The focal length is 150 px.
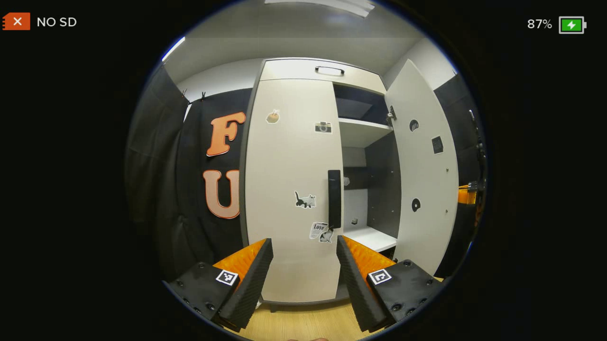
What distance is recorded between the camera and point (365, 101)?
0.562 metres

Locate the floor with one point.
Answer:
(303, 322)

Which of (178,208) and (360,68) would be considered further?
(178,208)

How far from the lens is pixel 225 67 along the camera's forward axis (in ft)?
4.103

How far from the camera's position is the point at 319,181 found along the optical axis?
1.264 ft

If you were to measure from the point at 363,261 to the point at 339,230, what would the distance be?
0.949ft

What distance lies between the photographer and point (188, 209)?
0.870 metres

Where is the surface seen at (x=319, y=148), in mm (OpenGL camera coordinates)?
(44, 73, -400)

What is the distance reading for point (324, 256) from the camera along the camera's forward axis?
347 millimetres

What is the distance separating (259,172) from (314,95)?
1.065 feet

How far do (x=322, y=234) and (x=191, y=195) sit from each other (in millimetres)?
1020

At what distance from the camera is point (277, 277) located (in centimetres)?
33.6

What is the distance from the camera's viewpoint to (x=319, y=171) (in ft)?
1.278

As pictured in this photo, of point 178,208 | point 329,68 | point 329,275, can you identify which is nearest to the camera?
point 329,275

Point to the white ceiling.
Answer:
(294, 33)

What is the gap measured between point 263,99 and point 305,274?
1.995ft

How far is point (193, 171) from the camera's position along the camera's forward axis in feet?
2.962

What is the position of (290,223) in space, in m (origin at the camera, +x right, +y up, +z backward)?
(-0.031, -0.146, -0.360)

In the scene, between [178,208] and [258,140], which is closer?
[258,140]
